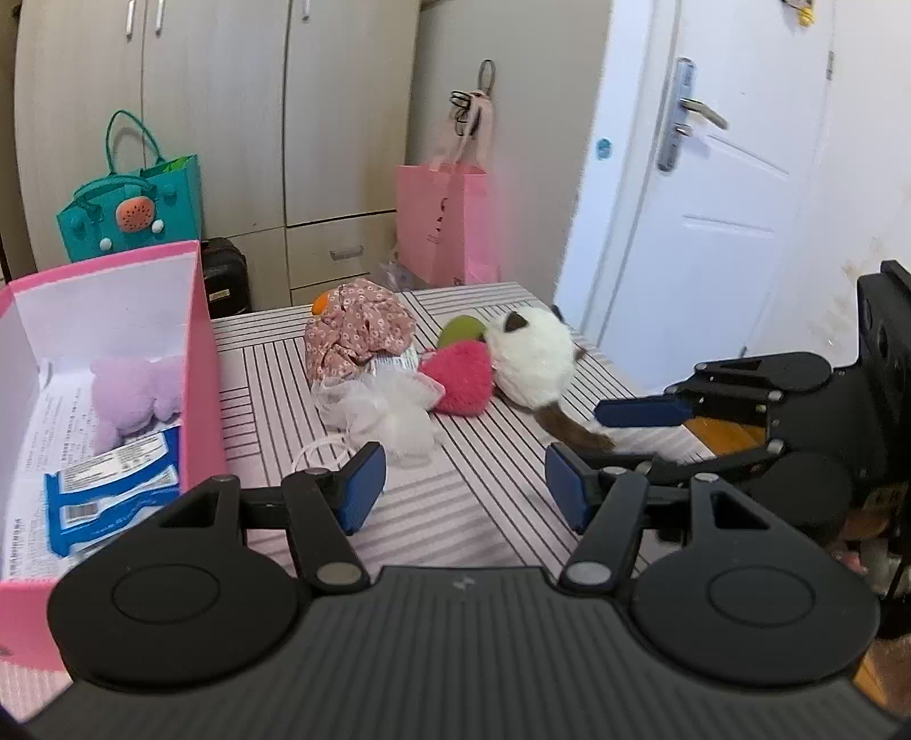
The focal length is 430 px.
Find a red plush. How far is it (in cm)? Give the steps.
Location: (459, 379)
Endpoints: (449, 345), (470, 417)
Apparent span = √((470 - 449)² + (417 - 345)²) = 75 px
Real span ≈ 5.8 cm
Distance = focal length · real span / apparent span = 430 · 5.8 / 75 = 33.3 cm
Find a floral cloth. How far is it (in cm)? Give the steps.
Location: (359, 336)
Endpoints: (305, 350), (402, 305)
Apparent span = √((402 - 305)² + (350 - 305)²) = 107 px
Real span ≈ 9.1 cm
Distance = focal length · real span / apparent span = 430 · 9.1 / 107 = 36.6 cm
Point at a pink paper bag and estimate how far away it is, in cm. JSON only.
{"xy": [442, 228], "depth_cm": 86.8}
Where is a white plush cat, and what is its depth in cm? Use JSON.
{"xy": [533, 365], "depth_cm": 32.6}
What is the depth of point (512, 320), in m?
0.338
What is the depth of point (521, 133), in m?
0.712
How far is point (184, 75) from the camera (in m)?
0.646
